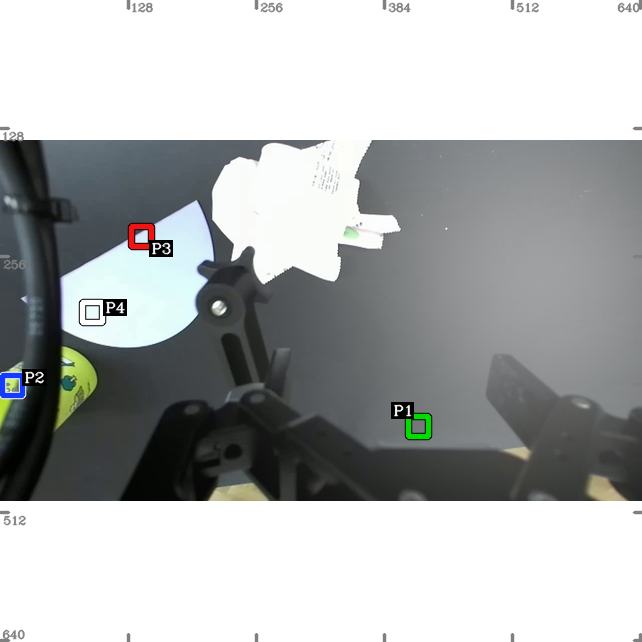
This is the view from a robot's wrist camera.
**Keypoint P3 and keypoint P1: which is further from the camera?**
Of keypoint P3 and keypoint P1, the more distant from the viewpoint is keypoint P1.

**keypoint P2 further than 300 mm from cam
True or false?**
true

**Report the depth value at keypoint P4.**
Keypoint P4 sits 449 mm from the camera.

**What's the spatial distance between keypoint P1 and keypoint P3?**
The straight-line distance between keypoint P1 and keypoint P3 is 423 mm.

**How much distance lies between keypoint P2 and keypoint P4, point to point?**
From keypoint P2 to keypoint P4 it is 110 mm.

